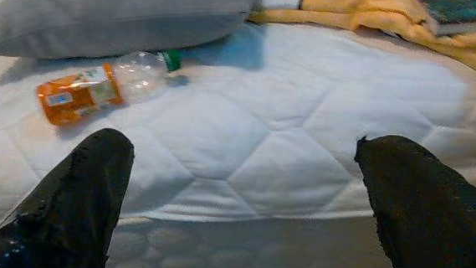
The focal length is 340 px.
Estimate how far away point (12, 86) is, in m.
0.496
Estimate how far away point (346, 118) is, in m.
0.374
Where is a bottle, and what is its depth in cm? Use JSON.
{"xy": [135, 77], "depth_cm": 44.5}
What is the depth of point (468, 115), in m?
0.365
